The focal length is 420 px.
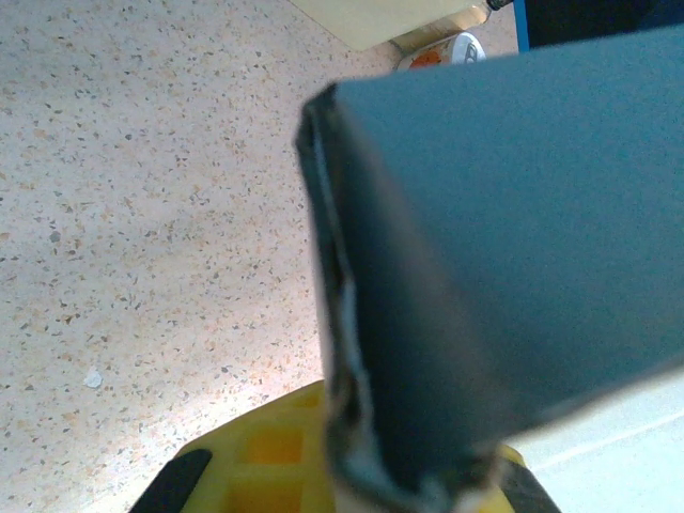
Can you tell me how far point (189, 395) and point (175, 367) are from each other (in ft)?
0.07

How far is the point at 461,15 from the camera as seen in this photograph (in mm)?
338

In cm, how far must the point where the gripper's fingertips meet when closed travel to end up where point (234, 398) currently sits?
18.8

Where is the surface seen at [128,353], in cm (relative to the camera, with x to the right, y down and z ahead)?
(-11.1, 5.1, 21.5)

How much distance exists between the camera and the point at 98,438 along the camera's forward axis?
20.4cm

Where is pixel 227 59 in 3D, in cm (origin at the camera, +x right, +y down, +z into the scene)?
(-7.2, -12.4, 26.1)

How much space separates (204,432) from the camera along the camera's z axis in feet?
0.80

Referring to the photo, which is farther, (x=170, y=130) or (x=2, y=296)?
(x=170, y=130)

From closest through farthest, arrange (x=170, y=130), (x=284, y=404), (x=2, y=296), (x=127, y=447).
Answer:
(x=284, y=404) → (x=2, y=296) → (x=127, y=447) → (x=170, y=130)

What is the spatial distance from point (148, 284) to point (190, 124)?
0.314ft

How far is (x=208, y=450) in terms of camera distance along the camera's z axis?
6.3 centimetres

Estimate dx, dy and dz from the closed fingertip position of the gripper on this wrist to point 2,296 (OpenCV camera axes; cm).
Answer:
(-14.8, -1.7, 8.5)

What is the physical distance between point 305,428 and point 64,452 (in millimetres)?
186

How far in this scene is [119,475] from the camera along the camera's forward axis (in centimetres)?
21.0

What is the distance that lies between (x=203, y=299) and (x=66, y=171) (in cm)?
9.6

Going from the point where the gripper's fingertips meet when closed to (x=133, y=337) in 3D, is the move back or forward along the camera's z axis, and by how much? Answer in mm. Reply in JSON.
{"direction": "forward", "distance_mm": 124}

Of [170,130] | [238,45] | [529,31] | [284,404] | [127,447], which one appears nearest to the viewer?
[284,404]

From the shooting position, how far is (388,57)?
0.38 meters

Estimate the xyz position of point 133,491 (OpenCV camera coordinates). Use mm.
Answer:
(-109, 123, 215)

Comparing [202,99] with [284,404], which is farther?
[202,99]

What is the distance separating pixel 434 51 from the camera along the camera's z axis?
361 millimetres

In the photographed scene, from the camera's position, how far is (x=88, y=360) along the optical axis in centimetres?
20.1

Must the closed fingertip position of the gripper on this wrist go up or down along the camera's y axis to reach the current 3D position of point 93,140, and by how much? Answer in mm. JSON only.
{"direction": "up", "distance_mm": 92}

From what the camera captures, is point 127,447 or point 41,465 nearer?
point 41,465

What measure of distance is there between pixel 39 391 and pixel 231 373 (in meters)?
0.10

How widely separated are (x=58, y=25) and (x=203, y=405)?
21.0cm

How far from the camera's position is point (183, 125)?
0.24 meters
